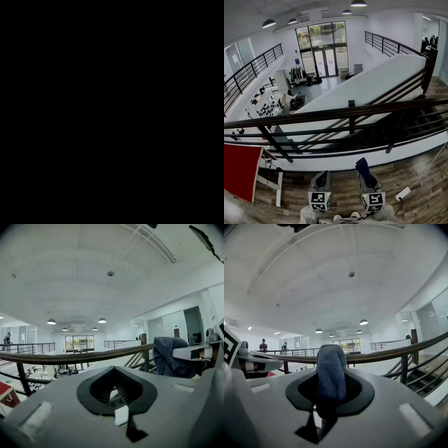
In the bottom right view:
- closer to viewer the surface at column 343, row 298 vs the surface at column 364, row 304: surface at column 343, row 298
- measured distance the surface at column 343, row 298 to the surface at column 342, row 313 (metres): 1.29
- farthest of the surface at column 276, row 329 and the surface at column 348, row 343: surface at column 348, row 343
- the surface at column 357, row 302 distance from the surface at column 364, row 304 (metres): 0.52
- depth at the surface at column 292, row 368 (metres): 3.29
- the surface at column 357, row 302 z distance from camera (metres): 3.51
